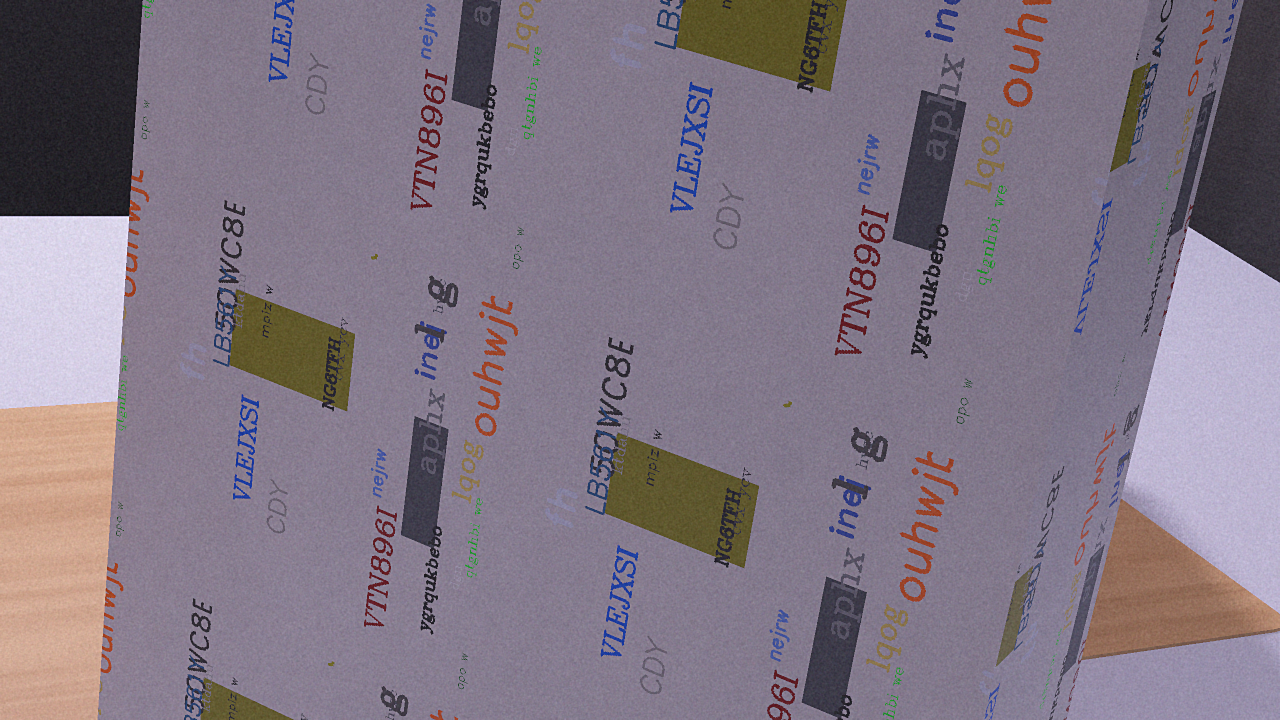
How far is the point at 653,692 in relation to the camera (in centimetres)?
41.3

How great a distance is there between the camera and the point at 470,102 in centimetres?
40.0

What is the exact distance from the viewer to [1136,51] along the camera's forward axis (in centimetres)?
33.8

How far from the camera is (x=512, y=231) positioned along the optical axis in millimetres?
403

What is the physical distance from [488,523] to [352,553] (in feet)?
0.111

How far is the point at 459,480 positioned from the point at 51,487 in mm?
271

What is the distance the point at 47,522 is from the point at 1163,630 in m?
0.320

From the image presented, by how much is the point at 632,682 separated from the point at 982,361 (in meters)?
0.095

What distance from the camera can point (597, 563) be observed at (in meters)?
0.412

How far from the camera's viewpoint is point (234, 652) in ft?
1.523

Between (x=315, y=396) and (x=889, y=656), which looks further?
(x=315, y=396)

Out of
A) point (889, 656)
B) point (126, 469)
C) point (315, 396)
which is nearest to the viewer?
point (889, 656)

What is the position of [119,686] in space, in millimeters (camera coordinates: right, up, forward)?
(-109, -68, 484)

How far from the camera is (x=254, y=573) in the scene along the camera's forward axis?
0.456 meters

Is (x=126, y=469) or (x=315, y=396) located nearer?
(x=315, y=396)

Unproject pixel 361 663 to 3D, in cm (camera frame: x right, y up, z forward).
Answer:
(-5.4, -5.9, 44.8)

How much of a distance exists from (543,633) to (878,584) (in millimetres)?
70

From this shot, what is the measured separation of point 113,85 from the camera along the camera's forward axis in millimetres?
1095

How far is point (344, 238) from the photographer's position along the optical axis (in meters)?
0.422

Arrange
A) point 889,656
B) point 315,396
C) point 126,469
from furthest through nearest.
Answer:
point 126,469 → point 315,396 → point 889,656

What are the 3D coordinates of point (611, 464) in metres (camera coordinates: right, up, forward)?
(-0.005, -0.018, 0.405)

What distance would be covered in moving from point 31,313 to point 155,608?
32.5cm
